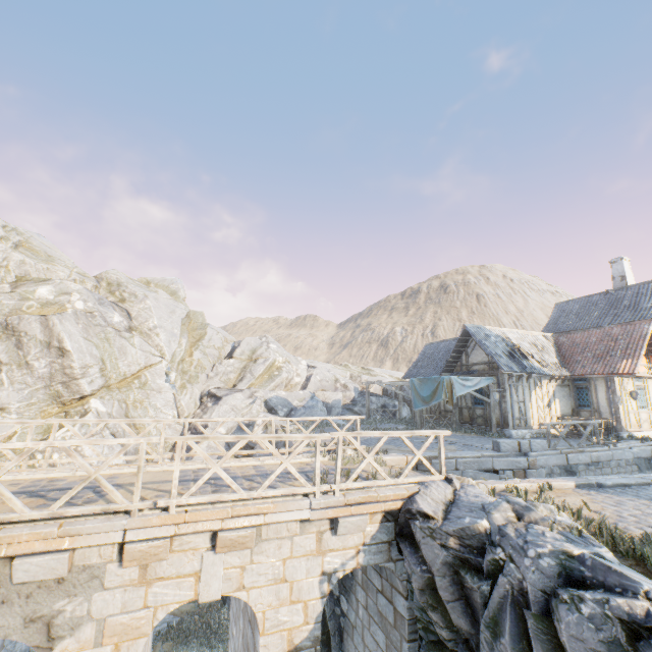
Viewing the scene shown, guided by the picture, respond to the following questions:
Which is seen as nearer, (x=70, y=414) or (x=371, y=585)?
(x=371, y=585)

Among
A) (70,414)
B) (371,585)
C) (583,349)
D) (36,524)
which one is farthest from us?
(583,349)

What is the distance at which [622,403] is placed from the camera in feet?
56.9

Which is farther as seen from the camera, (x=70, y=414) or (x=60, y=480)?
(x=70, y=414)

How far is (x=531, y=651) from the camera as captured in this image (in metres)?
4.25

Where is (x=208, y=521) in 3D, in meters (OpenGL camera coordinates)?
(-1.97, -3.27, -5.47)

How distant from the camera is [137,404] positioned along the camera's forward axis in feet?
68.1

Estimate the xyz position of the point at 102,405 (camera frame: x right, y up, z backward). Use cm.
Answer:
(-1298, -464, -1892)

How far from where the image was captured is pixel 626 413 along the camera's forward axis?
1730cm

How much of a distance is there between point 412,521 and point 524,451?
7.81 meters

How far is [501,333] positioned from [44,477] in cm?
2233

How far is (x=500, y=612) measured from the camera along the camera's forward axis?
184 inches

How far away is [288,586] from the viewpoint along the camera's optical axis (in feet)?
19.6

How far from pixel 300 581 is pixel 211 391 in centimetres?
1997

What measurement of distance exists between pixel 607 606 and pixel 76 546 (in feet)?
22.3

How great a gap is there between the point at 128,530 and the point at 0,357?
18.8 meters

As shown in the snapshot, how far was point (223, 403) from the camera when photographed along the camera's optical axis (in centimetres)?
2295

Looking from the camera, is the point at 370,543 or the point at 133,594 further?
the point at 370,543

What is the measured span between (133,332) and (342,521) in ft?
74.5

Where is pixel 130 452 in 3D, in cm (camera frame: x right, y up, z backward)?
(-1141, -742, -1906)

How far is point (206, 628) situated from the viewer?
12.0 meters

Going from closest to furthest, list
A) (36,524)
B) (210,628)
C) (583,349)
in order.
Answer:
(36,524) → (210,628) → (583,349)

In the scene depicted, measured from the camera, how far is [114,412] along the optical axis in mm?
19375
